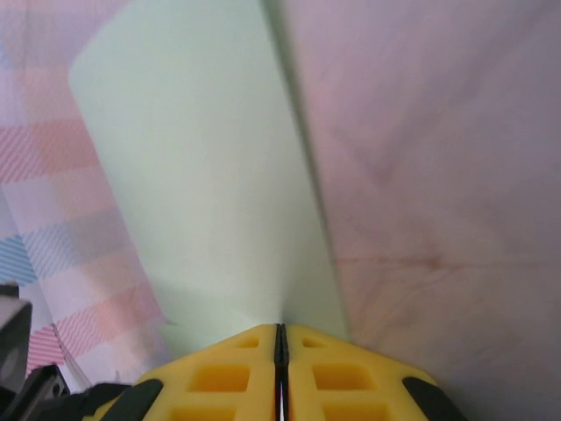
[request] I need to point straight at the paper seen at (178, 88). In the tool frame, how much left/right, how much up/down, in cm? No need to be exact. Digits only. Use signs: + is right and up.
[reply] -3, 6
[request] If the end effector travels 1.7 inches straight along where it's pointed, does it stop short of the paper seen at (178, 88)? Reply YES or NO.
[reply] NO.
